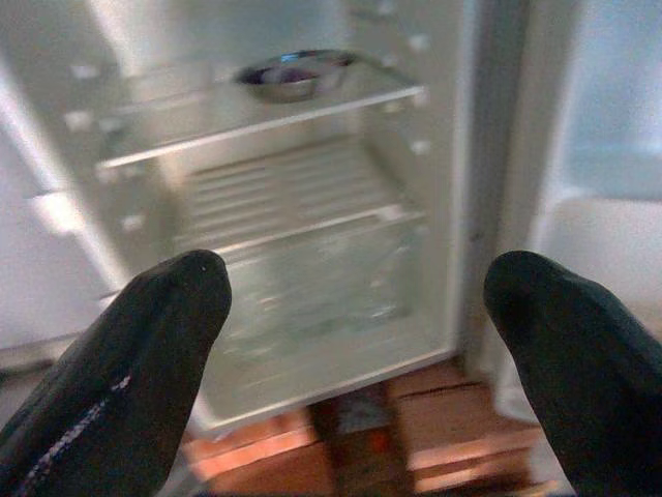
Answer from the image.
Does pixel (443, 113) sit beyond the 80 cm mark from the camera? (Y/N)
Answer: N
the camera and pixel (306, 271) less than 90 cm apart? (Y/N)
Answer: Y
distance camera pixel (198, 355)
[centimetres] Leave out the unit.
Answer: 8.4
Distance of pixel (495, 129) from camera < 100 cm? (Y/N)
Answer: Y
Pixel (442, 459) is how far from the camera? [centimetres] Leave out the unit.
Answer: 62.6
How far into the scene is pixel (588, 182), counting from the camera? [centimetres] Leave out the unit.
Answer: 35.6
